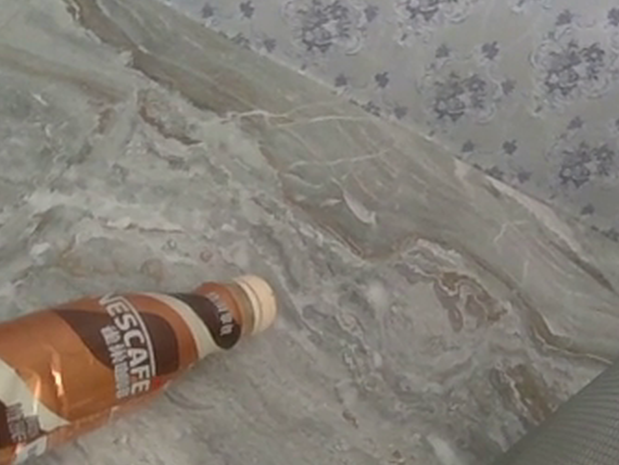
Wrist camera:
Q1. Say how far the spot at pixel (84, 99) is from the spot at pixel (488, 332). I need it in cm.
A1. ~30.3 cm

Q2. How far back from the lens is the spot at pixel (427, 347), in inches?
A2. ~17.8 in

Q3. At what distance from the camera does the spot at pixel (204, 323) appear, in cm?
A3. ~35.9 cm

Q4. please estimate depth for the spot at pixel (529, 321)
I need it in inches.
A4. ~19.6 in

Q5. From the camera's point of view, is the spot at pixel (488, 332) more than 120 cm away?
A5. no

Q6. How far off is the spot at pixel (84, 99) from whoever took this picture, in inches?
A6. ~18.7 in

